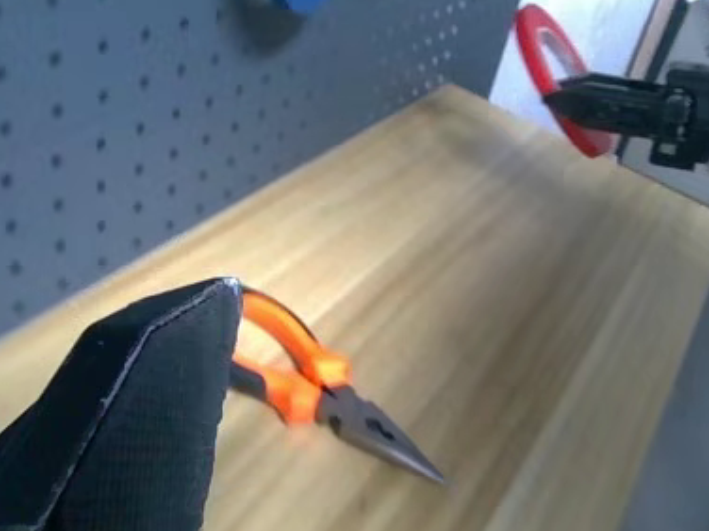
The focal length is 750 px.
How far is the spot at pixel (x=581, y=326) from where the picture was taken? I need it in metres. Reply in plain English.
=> The spot at pixel (x=581, y=326) sits 0.47 m from the camera.
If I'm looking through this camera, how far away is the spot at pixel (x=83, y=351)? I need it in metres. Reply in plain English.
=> The photo places the spot at pixel (x=83, y=351) at a depth of 0.08 m.
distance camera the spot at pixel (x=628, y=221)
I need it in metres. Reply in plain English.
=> From the lens, the spot at pixel (x=628, y=221) is about 0.59 m away.
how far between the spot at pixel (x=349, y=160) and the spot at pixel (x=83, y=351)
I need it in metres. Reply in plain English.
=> Taking depth into account, the spot at pixel (x=349, y=160) and the spot at pixel (x=83, y=351) are 0.49 m apart.
